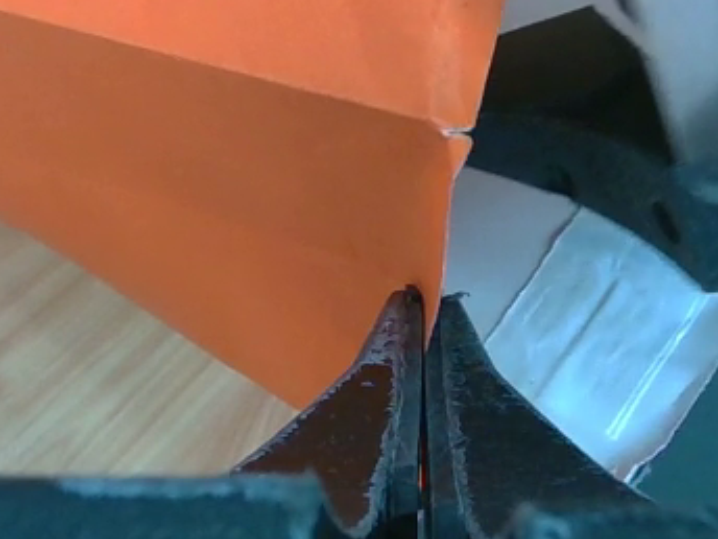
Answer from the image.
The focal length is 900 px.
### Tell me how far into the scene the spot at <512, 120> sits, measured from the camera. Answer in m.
0.158 meters.

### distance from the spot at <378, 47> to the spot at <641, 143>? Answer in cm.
4.2 centimeters.

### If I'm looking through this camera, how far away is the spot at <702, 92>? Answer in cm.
6.9 centimeters.

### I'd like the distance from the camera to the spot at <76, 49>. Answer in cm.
15.7 centimeters.

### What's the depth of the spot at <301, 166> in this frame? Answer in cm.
14.0 centimeters.

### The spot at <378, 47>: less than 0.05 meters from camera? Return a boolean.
False

